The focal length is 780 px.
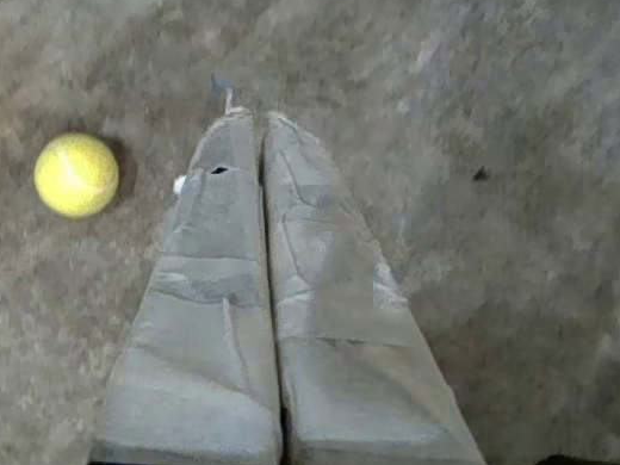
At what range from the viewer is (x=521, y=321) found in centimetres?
70.1

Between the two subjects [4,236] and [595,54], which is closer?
[4,236]

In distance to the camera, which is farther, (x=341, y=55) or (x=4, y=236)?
(x=341, y=55)

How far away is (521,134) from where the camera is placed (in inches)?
28.31

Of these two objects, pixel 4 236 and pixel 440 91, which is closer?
pixel 4 236

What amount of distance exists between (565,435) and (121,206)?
419 millimetres

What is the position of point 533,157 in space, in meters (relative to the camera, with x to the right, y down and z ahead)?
(0.194, -0.068, 0.720)

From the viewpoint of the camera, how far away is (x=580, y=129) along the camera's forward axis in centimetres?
73.2

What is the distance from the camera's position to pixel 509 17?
73.0cm

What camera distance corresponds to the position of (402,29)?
70.6cm

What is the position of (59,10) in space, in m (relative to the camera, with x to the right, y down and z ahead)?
(-0.219, -0.195, 0.638)

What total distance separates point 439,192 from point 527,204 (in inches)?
3.14

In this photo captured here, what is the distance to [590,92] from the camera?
739 mm

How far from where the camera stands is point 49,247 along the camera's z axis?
616mm

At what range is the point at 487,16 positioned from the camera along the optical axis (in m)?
0.73

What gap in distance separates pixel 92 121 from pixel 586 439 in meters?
0.49

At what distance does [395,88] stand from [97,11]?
0.27 meters

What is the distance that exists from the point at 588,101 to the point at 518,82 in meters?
0.07

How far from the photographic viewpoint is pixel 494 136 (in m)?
0.71

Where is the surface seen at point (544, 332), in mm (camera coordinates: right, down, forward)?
(195, 83, 704)

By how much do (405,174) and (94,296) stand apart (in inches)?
11.32
